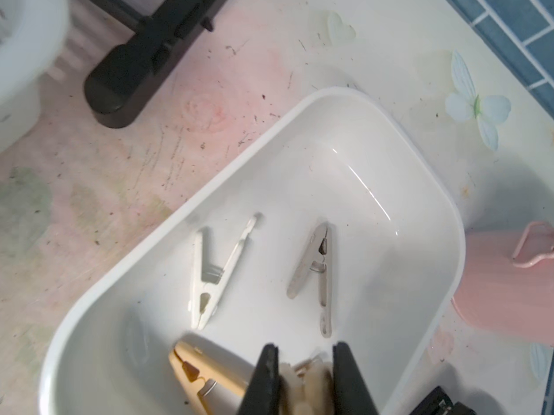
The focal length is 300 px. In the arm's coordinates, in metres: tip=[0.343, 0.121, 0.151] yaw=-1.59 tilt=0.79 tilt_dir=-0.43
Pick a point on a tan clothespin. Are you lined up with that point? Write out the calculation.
Tan clothespin: pixel (307, 397)
Going straight down, the gripper lands at: (301, 356)
Offset right in the image ≈ -0.004 m
Offset up in the image ≈ -0.005 m
Image right, in the arm's axes = (cos(yaw), sin(yaw)) = (cos(-1.59), sin(-1.59)) = (-0.019, -1.000)
Image up, in the arm's axes = (-sin(yaw), cos(yaw)) = (1.000, -0.019)
Move = offset right × image right + offset up × image up = -0.004 × (-0.019, -1.000) + (-0.005) × (1.000, -0.019) = (-0.005, 0.004) m
Target = tip + move = (0.343, 0.121) + (-0.005, 0.004) = (0.338, 0.125) m
Length of the move = √((-0.005)² + 0.004²) = 0.006 m
Lined up (within 0.02 m)? 0.006 < 0.02, so yes
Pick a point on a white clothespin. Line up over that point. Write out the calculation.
White clothespin: pixel (212, 287)
Going straight down, the gripper lands at: (301, 356)
Offset right in the image ≈ -0.016 m
Offset up in the image ≈ 0.014 m
Image right, in the arm's axes = (cos(yaw), sin(yaw)) = (cos(-1.59), sin(-1.59)) = (-0.019, -1.000)
Image up, in the arm's axes = (-sin(yaw), cos(yaw)) = (1.000, -0.019)
Move = offset right × image right + offset up × image up = -0.016 × (-0.019, -1.000) + 0.014 × (1.000, -0.019) = (0.014, 0.016) m
Target = tip + move = (0.343, 0.121) + (0.014, 0.016) = (0.357, 0.137) m
Length of the move = √(0.014² + 0.016²) = 0.021 m
Lined up already (within 0.02 m)? 0.021 ≥ 0.02, so no
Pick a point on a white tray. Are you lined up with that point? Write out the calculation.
White tray: pixel (330, 117)
Going straight down, the gripper lands at: (301, 356)
Offset right in the image ≈ 0.060 m
Offset up in the image ≈ 0.130 m
Image right, in the arm's axes = (cos(yaw), sin(yaw)) = (cos(-1.59), sin(-1.59)) = (-0.019, -1.000)
Image up, in the arm's axes = (-sin(yaw), cos(yaw)) = (1.000, -0.019)
Move = offset right × image right + offset up × image up = 0.060 × (-0.019, -1.000) + 0.130 × (1.000, -0.019) = (0.129, -0.062) m
Target = tip + move = (0.343, 0.121) + (0.129, -0.062) = (0.472, 0.059) m
Length of the move = √(0.129² + (-0.062)²) = 0.143 m
Lined up (within 0.02 m)? 0.143 ≥ 0.02, so no
